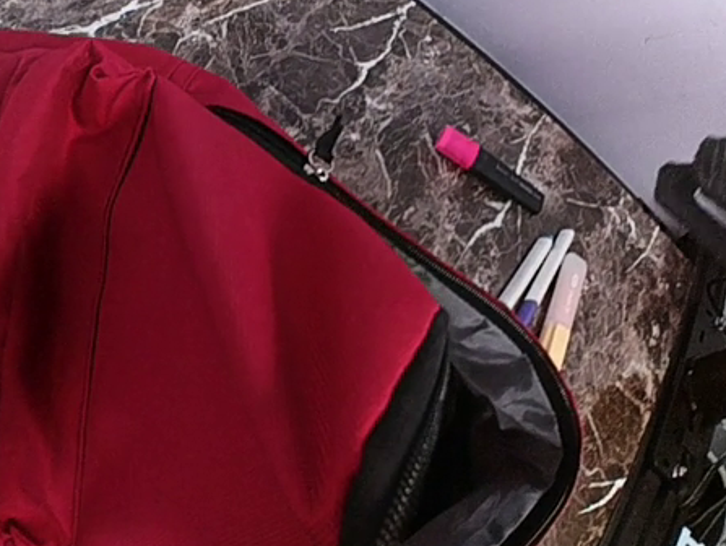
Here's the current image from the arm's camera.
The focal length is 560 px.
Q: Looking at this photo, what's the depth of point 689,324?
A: It's about 49.0 centimetres away.
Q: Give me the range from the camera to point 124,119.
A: The depth is 24.1 centimetres.
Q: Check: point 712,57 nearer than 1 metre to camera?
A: yes
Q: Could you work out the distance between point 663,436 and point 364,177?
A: About 33.2 centimetres, straight-line.
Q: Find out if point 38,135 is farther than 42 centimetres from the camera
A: no
